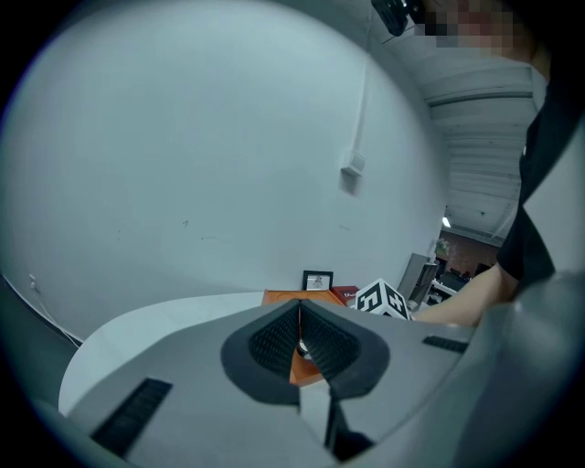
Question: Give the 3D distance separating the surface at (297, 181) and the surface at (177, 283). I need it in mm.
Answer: 546 mm

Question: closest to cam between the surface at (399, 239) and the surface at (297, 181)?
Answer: The surface at (297, 181)

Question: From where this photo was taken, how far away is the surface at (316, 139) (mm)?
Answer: 443 mm

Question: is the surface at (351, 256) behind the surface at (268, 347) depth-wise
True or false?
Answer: True

